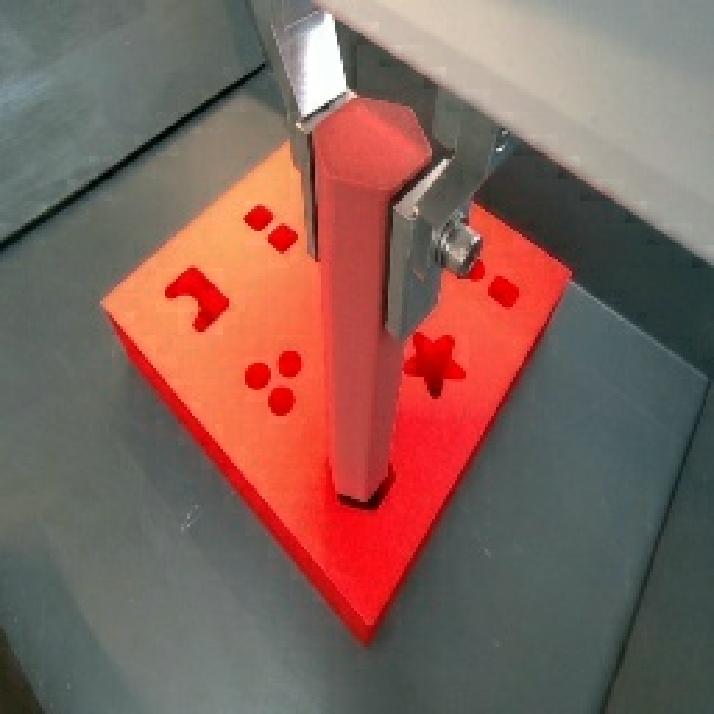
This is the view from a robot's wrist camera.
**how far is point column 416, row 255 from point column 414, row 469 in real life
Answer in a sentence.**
The distance of point column 414, row 469 from point column 416, row 255 is about 0.137 m.

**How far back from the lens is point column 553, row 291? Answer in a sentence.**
As far as I can tell, point column 553, row 291 is 0.298 m from the camera.

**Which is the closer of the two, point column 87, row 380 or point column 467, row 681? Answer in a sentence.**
Of point column 467, row 681 and point column 87, row 380, the one nearer the lens is point column 467, row 681.

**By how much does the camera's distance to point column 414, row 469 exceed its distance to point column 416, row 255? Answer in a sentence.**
Subtracting the depth of point column 416, row 255 from that of point column 414, row 469 gives 0.118 m.

